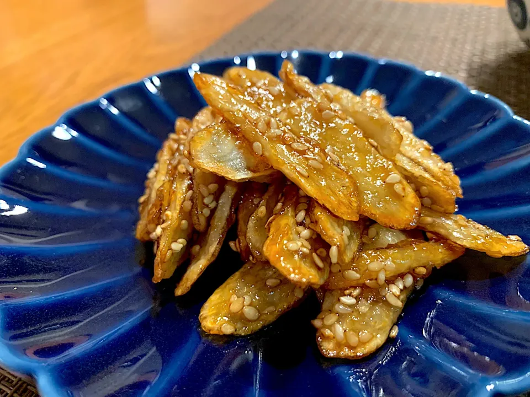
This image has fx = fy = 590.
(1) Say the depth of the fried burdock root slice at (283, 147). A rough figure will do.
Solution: That's 13 centimeters.
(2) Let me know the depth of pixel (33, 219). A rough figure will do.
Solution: Roughly 15 centimeters from the viewpoint.
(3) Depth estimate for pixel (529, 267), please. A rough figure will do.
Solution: 13 centimeters or so.
